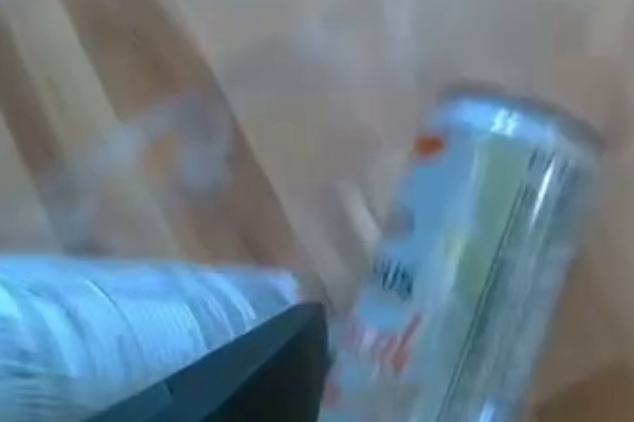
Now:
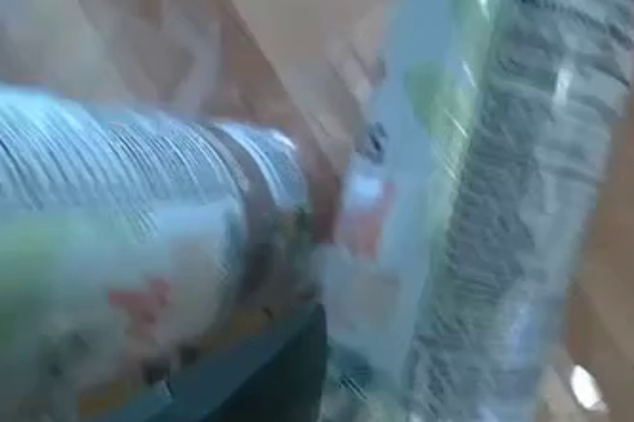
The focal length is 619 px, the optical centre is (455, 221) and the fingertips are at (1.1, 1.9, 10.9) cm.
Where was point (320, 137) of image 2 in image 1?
[323, 271]
